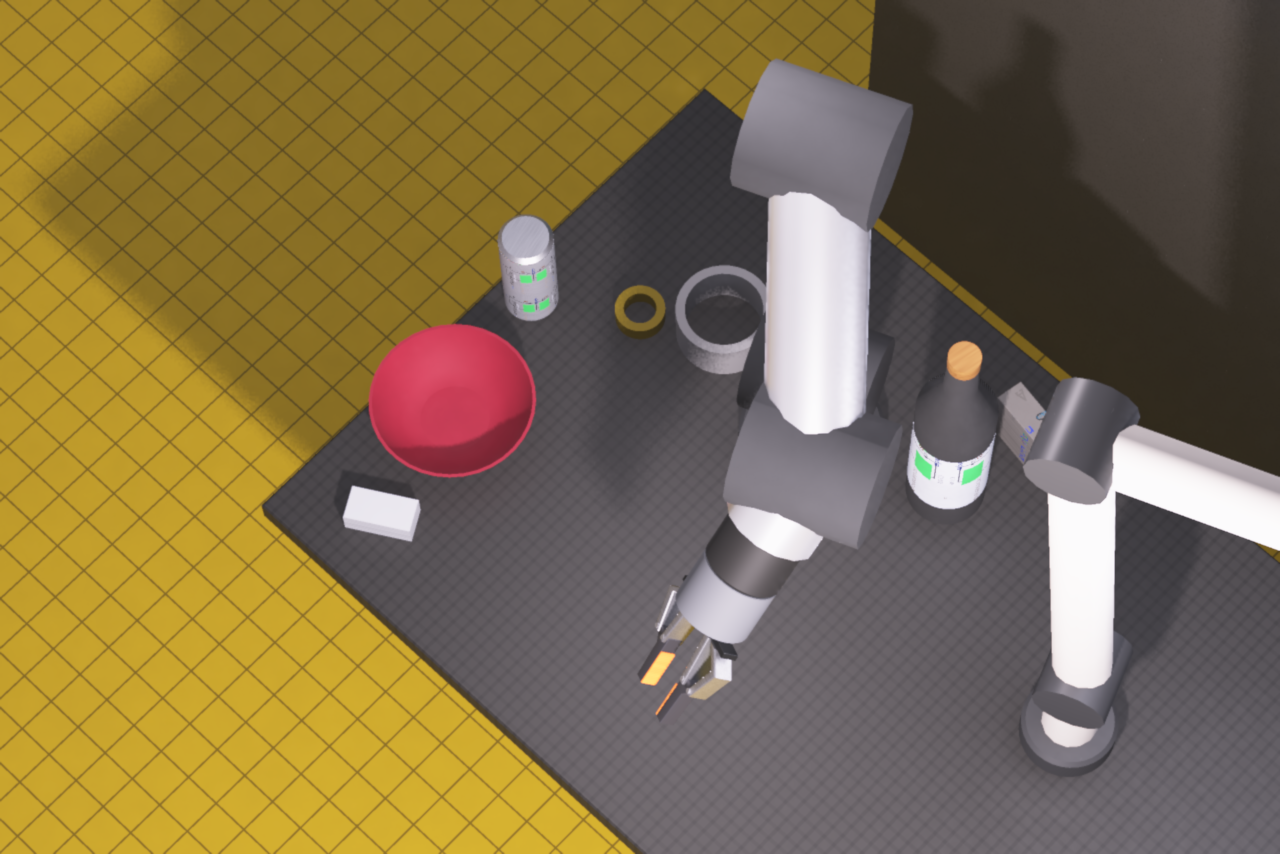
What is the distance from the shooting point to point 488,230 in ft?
14.581

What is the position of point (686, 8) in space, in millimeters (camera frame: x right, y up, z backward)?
(57, 509, -4560)

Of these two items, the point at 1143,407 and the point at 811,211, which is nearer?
the point at 811,211

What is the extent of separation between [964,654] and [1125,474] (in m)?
0.661

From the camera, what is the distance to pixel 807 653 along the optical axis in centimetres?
351.8

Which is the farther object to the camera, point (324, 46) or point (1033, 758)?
point (324, 46)

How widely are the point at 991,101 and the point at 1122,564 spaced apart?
0.648 metres

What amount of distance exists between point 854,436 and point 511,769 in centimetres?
127.5

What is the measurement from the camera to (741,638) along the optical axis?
10.201ft

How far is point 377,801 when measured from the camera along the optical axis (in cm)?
416.5

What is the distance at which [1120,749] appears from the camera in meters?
3.475

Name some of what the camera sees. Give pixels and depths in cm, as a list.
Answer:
- can [528, 267]: 354.6 cm

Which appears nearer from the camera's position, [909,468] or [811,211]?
[811,211]

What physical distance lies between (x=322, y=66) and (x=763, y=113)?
1.670 metres

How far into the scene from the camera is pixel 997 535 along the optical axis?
140.24 inches

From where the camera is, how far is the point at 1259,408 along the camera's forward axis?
403.6 centimetres

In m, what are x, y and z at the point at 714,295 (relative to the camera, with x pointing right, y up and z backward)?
(0.073, 0.129, -3.666)

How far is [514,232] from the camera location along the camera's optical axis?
11.644ft
